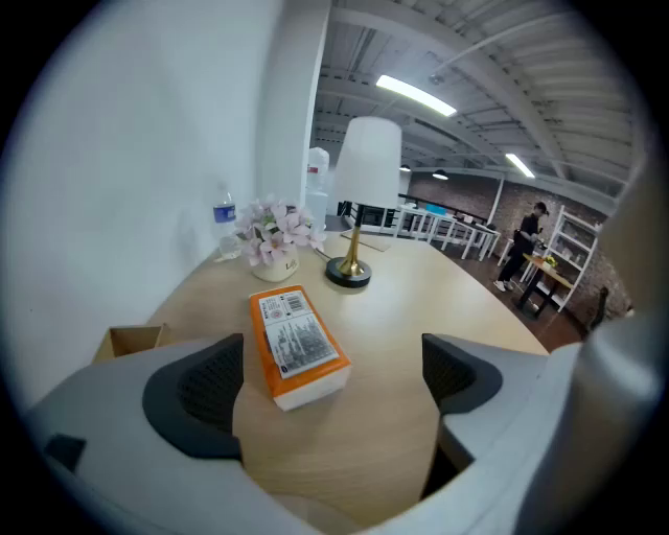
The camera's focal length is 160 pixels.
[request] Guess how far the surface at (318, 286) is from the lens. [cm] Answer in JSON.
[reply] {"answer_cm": 38.2}
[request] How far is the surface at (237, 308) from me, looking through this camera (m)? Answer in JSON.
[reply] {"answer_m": 0.279}
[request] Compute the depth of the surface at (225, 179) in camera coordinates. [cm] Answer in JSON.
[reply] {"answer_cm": 46.5}
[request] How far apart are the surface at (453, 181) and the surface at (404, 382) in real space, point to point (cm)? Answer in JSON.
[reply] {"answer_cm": 671.6}
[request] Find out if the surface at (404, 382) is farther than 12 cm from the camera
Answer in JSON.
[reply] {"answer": true}
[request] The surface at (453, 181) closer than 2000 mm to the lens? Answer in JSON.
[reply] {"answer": false}
